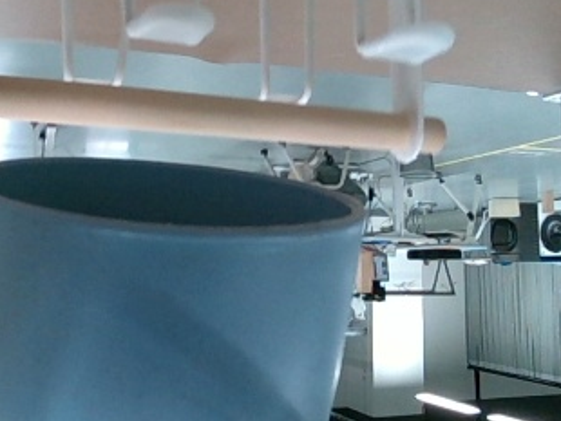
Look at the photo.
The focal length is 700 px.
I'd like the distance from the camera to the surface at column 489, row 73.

Around 77.3 centimeters.

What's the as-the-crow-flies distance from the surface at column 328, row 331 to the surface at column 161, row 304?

Around 3.1 centimeters.

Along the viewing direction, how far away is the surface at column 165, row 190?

Around 15.5 centimeters.

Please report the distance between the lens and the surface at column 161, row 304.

Around 9.5 centimeters.

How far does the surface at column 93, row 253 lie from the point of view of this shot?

Around 9.2 centimeters.

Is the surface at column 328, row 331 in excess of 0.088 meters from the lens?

Yes.

